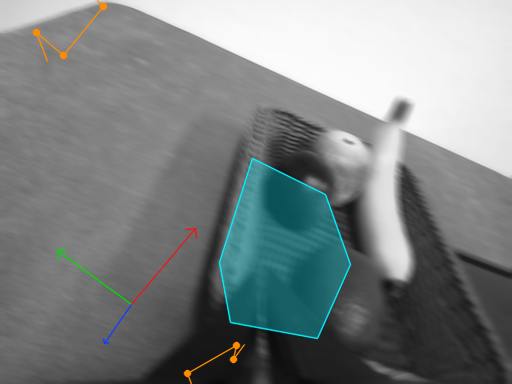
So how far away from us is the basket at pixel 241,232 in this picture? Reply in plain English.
Looks like 8.7 in.

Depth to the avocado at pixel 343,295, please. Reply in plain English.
Somewhere near 8.7 in.

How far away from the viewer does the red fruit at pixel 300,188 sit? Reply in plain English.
Roughly 11.9 in.

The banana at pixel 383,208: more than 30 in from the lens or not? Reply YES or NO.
NO

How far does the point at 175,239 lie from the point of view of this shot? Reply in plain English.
Its depth is about 11.0 in.

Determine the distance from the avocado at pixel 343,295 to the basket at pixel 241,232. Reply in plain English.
I get 2.9 in.

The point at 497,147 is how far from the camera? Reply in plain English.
Close to 30.4 in.

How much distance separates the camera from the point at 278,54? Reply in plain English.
Roughly 26.7 in from the viewpoint.

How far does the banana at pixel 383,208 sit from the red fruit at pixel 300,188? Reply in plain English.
roughly 3.8 in

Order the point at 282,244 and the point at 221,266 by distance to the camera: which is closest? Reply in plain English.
Pretty sure it's the point at 221,266.

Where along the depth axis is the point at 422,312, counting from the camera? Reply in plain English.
It's roughly 11.3 in from the lens.

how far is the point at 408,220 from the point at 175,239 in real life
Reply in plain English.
Close to 9.1 in.

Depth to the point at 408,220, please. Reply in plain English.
About 14.5 in from the camera.

